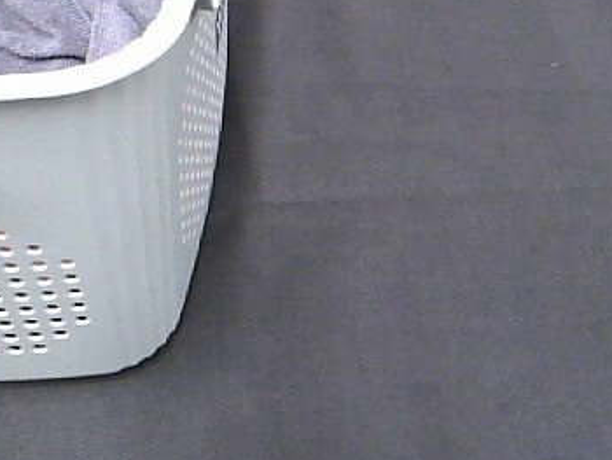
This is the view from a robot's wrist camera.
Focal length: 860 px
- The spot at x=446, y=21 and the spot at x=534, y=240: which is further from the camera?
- the spot at x=446, y=21
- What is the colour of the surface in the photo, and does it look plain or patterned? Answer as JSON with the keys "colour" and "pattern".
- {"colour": "dark grey", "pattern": "plain"}
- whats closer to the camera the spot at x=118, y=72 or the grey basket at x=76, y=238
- the spot at x=118, y=72
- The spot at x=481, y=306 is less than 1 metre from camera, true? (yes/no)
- yes
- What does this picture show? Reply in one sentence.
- A light grey plastic laundry basket with a white rim and some greyish-purple fabric inside stands on a dark grey surface.
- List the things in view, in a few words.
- plastic basket, greyish-purple fabric, dark grey surface
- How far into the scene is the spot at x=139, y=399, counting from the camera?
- 0.396 metres
